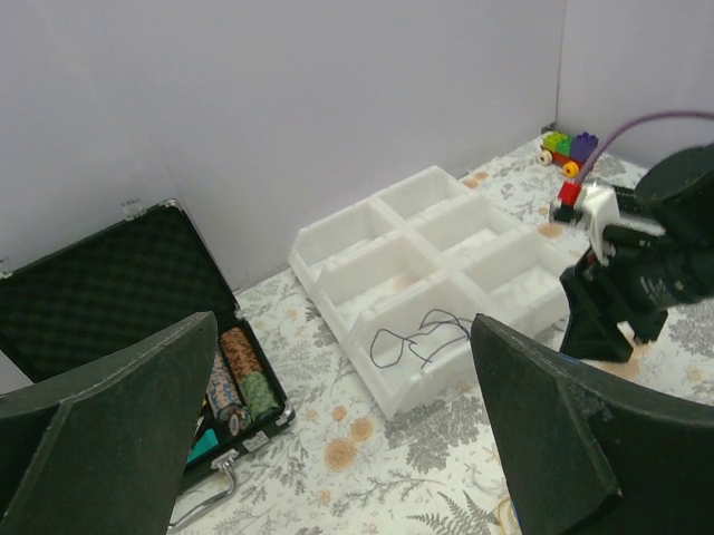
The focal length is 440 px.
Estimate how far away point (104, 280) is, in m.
0.616
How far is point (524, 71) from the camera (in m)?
0.858
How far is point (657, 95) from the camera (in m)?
0.754
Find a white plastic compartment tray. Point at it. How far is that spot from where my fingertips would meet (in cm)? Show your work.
Where the fingertips would meet: pixel (344, 324), depth ~ 14.9 cm
White plastic compartment tray: pixel (425, 245), depth ~ 66.3 cm
Forward = object depth - fingertip depth = 66.3 - 14.9 = 51.4 cm
Right of the fingertips ~ 11.8 cm
Down from the fingertips ~ -5.7 cm
Distance = sqrt(forward**2 + right**2 + down**2) = sqrt(51.4**2 + 11.8**2 + (-5.7)**2) = 53.0 cm
